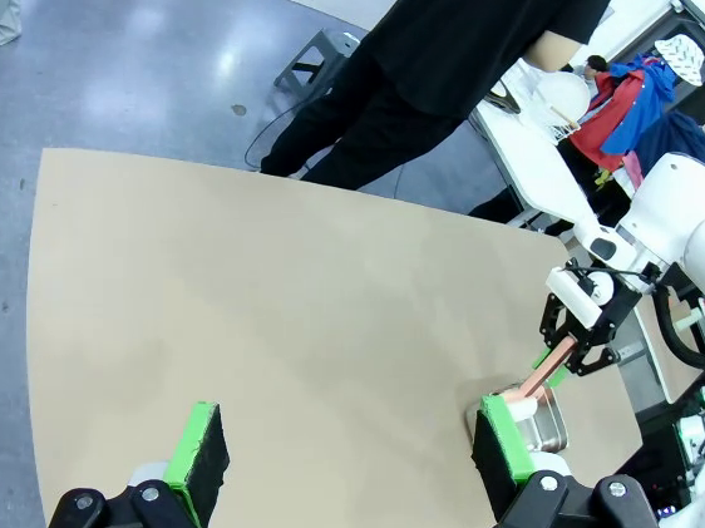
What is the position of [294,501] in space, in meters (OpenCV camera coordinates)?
(-0.056, 0.230, 0.398)

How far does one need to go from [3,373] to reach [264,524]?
94.7 centimetres

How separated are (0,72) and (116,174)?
1.49 m

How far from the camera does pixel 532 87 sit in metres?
1.82

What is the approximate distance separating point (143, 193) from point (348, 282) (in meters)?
0.28

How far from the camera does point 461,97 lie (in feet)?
3.05

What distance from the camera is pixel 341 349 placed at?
532mm

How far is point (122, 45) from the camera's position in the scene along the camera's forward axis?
1711mm

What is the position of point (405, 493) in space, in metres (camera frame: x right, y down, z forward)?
(0.063, 0.262, 0.474)

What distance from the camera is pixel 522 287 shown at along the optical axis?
88.1 cm

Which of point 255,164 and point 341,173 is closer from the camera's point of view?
point 341,173

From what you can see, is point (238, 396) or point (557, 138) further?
point (557, 138)

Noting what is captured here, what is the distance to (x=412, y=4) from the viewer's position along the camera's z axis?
35.13 inches

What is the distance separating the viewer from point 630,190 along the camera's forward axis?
8.532 ft

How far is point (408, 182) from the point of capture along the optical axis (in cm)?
239.3

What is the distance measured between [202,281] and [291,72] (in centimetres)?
194.6

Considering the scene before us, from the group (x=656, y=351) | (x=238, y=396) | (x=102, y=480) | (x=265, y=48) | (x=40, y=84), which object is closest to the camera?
(x=102, y=480)

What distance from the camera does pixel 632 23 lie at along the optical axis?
3.78 m

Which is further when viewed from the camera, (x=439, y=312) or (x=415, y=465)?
(x=439, y=312)

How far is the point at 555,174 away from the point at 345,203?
1.13 meters

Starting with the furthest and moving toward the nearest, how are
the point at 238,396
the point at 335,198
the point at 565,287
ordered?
1. the point at 335,198
2. the point at 565,287
3. the point at 238,396

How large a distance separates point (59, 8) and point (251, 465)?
7.416ft

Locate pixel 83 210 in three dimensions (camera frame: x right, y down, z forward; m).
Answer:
(-0.283, -0.060, 0.421)
